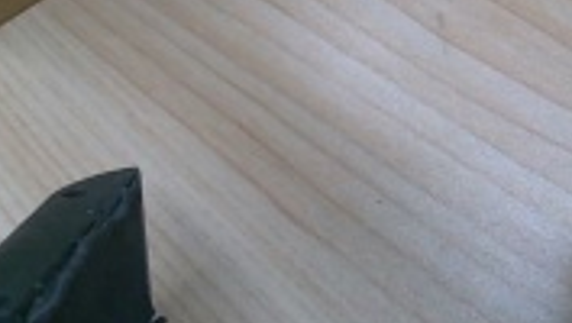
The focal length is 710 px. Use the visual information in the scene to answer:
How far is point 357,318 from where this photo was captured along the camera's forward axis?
0.335 feet

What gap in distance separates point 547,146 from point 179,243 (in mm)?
62

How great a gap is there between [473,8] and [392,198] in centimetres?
4.3

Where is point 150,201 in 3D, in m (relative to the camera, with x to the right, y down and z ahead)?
(-0.021, 0.006, 0.114)

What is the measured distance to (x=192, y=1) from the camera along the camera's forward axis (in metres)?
0.134

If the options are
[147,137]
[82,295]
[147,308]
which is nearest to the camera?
[82,295]

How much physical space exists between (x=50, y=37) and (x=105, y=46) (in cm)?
1.1

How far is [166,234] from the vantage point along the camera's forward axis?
0.111m

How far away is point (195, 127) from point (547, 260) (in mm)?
61

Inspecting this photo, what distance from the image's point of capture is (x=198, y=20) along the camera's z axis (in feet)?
0.432

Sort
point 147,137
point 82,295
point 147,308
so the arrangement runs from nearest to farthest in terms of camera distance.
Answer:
point 82,295, point 147,308, point 147,137

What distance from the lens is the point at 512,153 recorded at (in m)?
0.114

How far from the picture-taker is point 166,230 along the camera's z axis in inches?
4.37

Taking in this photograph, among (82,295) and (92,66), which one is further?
(92,66)

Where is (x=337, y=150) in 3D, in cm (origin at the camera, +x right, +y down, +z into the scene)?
(0.9, -0.2, 11.6)

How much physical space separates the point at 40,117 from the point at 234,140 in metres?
0.034

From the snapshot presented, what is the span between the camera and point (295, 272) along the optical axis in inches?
4.18

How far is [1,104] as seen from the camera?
0.125 metres

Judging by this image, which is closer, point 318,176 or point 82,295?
point 82,295

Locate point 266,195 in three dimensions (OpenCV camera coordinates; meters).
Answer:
(-0.003, 0.005, 0.113)

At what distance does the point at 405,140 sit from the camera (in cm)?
11.6

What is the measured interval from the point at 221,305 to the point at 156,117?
3.6cm
